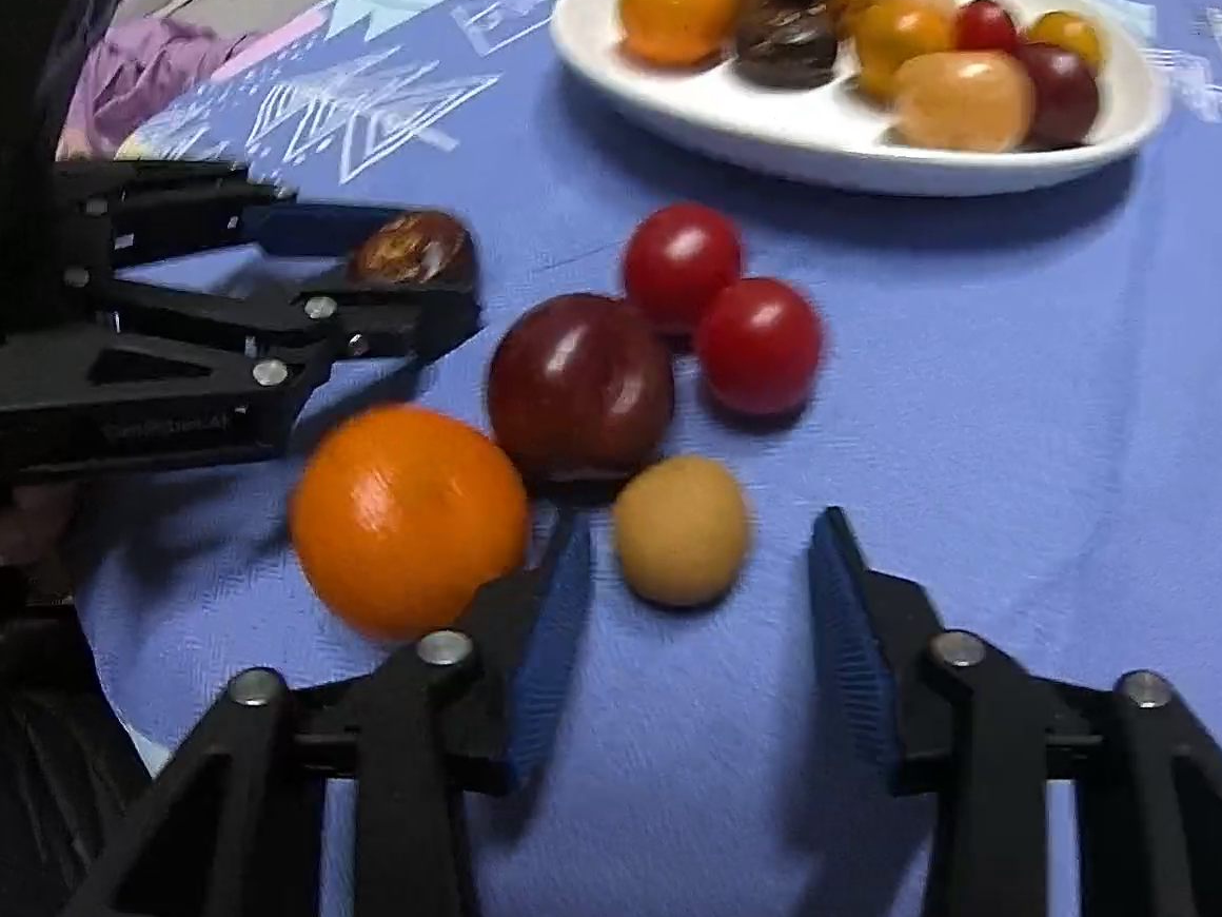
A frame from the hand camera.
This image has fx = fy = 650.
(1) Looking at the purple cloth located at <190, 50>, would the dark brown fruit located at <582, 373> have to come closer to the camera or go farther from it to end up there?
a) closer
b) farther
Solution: b
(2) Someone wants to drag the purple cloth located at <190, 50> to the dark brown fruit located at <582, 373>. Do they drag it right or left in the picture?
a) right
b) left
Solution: a
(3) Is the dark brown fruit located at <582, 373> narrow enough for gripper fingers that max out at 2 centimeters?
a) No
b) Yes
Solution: a
